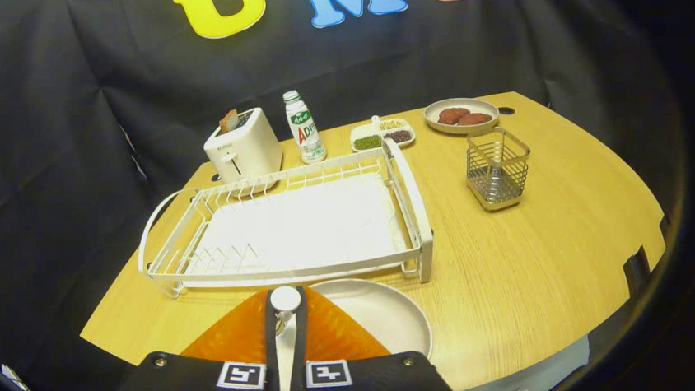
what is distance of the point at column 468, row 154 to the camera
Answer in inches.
About 14.7 inches
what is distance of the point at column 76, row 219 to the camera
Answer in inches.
About 22.7 inches
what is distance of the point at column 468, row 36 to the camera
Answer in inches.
About 29.8 inches
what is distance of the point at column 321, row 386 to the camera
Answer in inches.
About 2.4 inches
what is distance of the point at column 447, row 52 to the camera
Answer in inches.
About 31.3 inches
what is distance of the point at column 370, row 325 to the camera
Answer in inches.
About 10.1 inches
